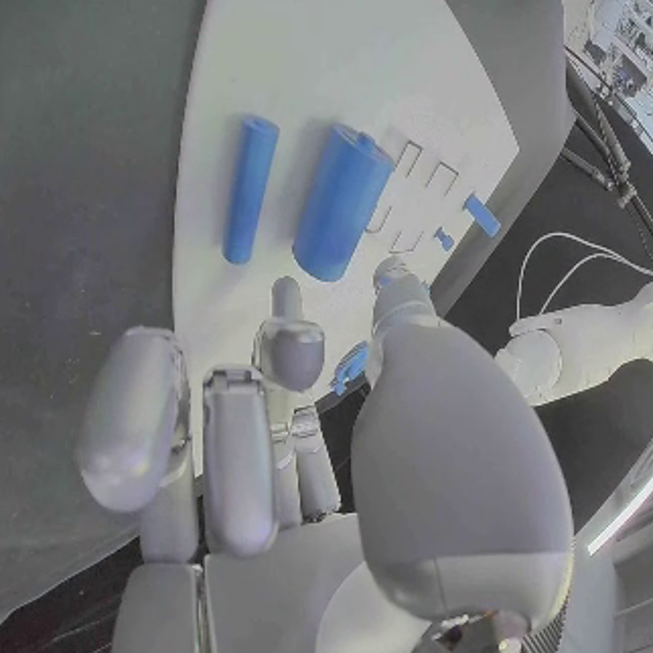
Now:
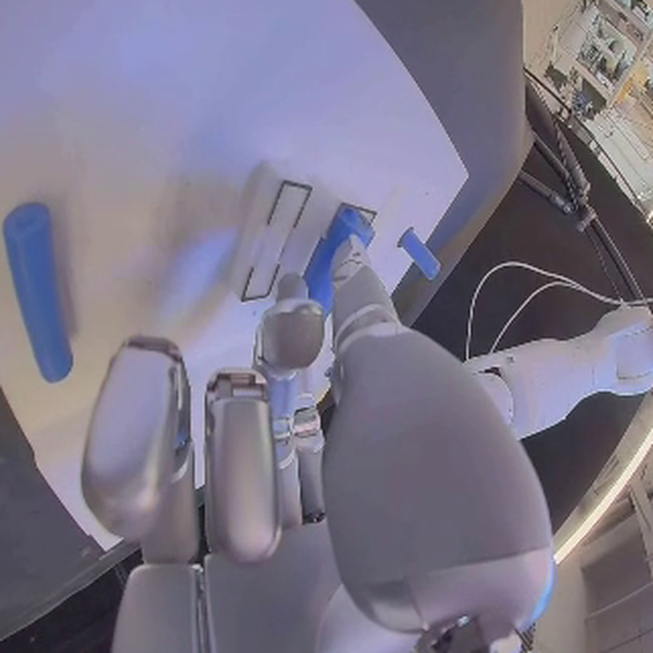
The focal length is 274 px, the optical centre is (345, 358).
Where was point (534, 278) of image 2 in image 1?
[579, 249]
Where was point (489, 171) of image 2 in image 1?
[536, 145]
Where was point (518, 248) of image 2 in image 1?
[562, 221]
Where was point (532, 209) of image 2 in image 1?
[576, 185]
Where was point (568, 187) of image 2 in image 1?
[609, 164]
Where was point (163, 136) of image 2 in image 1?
[340, 91]
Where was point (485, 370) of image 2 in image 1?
[535, 329]
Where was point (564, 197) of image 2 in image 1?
[606, 174]
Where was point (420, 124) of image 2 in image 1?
[486, 103]
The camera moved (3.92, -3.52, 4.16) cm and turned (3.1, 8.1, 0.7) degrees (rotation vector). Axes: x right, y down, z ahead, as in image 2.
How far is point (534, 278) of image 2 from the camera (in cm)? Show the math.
In image 1: (579, 249)
Lens distortion: too large to triangulate
Depth ≈ 61.7 cm
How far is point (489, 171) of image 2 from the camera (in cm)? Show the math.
In image 1: (536, 145)
Lens distortion: too large to triangulate
Depth ≈ 34.8 cm
